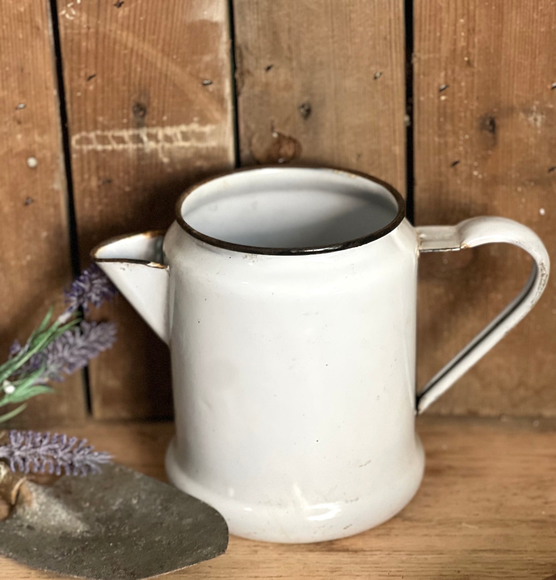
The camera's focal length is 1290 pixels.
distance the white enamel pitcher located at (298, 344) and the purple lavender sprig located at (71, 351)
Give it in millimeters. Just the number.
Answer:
149
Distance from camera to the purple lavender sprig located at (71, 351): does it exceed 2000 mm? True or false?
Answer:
False
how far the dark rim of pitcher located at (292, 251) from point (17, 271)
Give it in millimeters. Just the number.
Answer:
195
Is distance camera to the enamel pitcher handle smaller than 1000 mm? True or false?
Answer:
True
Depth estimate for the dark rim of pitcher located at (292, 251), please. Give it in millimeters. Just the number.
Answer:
574
